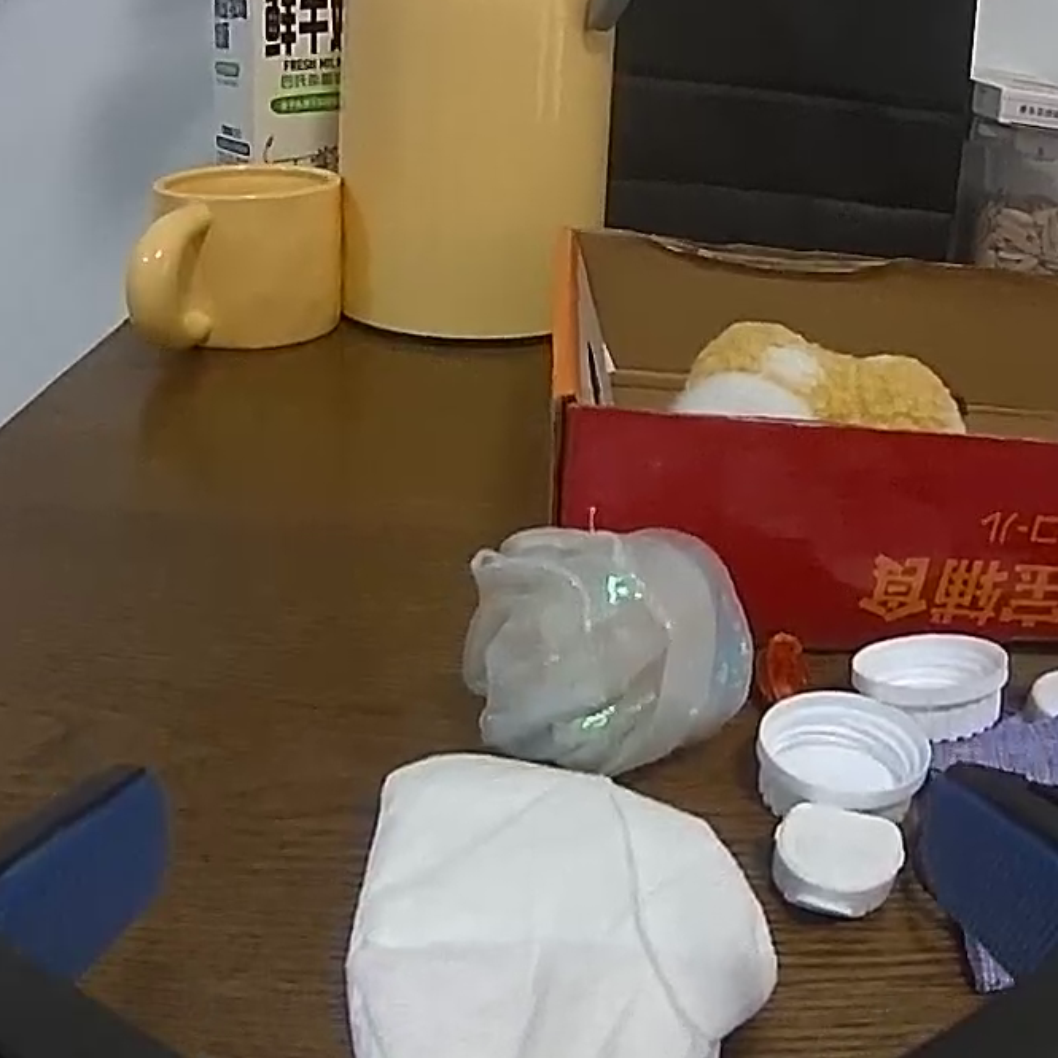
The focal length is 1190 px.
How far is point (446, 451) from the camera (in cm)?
46.1
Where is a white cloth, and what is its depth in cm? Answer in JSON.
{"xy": [551, 937], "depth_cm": 21.3}
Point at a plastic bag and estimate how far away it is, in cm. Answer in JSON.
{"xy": [603, 643], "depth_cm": 25.0}
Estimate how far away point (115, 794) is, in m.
0.122
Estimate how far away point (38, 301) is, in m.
0.857
